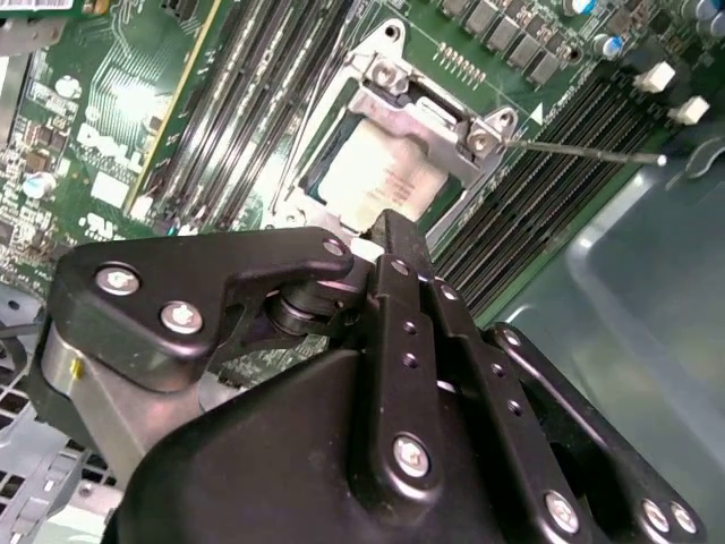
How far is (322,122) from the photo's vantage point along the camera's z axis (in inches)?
7.01

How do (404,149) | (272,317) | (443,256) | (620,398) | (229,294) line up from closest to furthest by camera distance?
1. (229,294)
2. (272,317)
3. (620,398)
4. (404,149)
5. (443,256)

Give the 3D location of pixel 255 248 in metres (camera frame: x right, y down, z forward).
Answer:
(-0.024, -0.004, 0.100)

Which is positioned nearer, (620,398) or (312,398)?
(312,398)

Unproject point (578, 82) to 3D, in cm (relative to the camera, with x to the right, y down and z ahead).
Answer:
(8.5, -7.3, 17.4)

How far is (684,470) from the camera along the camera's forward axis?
12.6 centimetres

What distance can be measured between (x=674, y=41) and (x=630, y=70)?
1.19 inches

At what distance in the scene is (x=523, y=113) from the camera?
7.05 inches

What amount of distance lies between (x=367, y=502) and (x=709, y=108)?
0.203m

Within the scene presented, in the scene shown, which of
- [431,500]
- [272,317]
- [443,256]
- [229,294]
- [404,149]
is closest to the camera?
[431,500]

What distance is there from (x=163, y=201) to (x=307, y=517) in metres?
0.160

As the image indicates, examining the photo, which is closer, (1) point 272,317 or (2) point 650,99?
(1) point 272,317

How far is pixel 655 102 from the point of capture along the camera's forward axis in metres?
0.165

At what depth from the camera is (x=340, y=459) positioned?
0.223 feet

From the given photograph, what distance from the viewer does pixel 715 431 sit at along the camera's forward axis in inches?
4.89

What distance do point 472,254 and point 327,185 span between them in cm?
7.5

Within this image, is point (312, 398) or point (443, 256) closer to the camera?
point (312, 398)

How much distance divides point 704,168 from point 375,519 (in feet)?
0.588

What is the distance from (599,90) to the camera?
0.564 feet

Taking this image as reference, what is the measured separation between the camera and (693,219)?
164 mm

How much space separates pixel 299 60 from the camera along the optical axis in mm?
166

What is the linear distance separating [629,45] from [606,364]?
119 millimetres

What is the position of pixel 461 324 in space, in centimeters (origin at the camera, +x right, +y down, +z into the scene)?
(2.6, 1.5, 11.7)
